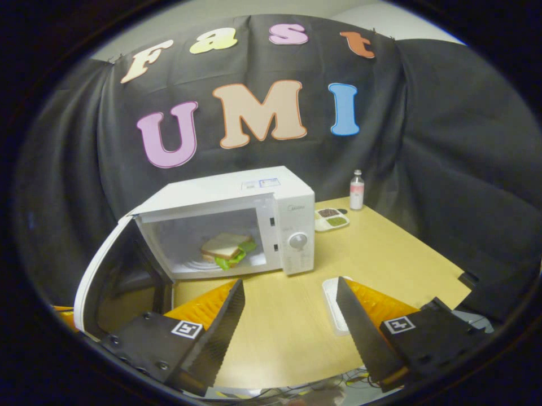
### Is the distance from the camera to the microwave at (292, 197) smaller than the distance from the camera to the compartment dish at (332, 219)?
yes

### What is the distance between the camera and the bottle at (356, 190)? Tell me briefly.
Close to 69.6 cm.

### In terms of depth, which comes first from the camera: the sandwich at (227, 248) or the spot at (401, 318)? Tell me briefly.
The nearer one is the spot at (401, 318).

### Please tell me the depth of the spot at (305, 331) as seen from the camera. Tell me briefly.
Approximately 27.3 cm.

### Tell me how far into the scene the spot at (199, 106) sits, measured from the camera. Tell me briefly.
Maybe 59.1 cm.

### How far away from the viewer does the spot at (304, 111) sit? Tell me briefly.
66.6 cm, roughly.

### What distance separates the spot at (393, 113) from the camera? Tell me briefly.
I'd say 69.9 cm.

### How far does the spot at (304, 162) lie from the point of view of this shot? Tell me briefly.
That's 77.0 cm.

